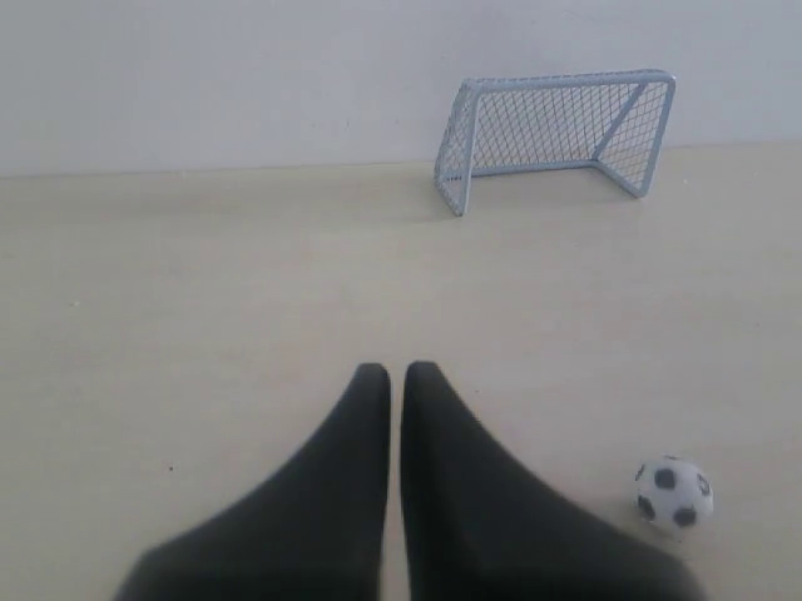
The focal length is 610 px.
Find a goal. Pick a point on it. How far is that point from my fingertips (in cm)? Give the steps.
Where the fingertips would meet: pixel (407, 437), depth ≈ 12.0 cm
Goal: pixel (594, 119), depth ≈ 67.9 cm
Ahead = object depth - fingertip depth = 67.9 - 12.0 = 55.9 cm
Right of the fingertips ≈ 21.3 cm
Down from the fingertips ≈ -20.0 cm
Straight-line distance = sqrt(ahead^2 + right^2 + down^2) = sqrt(55.9^2 + 21.3^2 + (-20.0)^2) = 63.1 cm
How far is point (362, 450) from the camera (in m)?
0.082
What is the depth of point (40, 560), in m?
0.284
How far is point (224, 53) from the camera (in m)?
0.594
